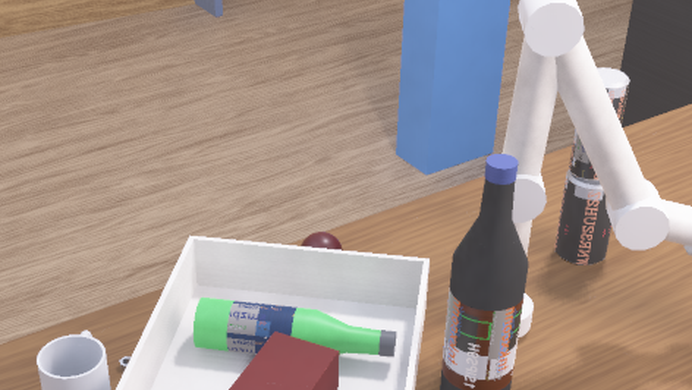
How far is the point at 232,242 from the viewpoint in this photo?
1.295 meters

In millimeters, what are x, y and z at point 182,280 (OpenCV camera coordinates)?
(-200, 105, 1263)

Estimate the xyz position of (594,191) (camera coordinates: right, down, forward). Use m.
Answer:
(0.308, -0.003, 1.338)

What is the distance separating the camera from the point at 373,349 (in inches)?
46.77

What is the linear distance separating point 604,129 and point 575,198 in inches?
9.53

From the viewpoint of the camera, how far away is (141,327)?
4.146 ft

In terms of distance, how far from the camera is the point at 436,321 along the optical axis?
4.232ft

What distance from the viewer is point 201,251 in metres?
1.309

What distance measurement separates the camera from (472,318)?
1.074m

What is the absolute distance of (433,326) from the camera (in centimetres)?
128.2

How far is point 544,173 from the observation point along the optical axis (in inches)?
63.28

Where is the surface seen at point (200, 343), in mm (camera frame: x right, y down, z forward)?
(-170, 174, 1203)

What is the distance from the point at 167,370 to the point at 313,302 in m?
0.214

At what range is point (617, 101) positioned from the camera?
1.287 meters
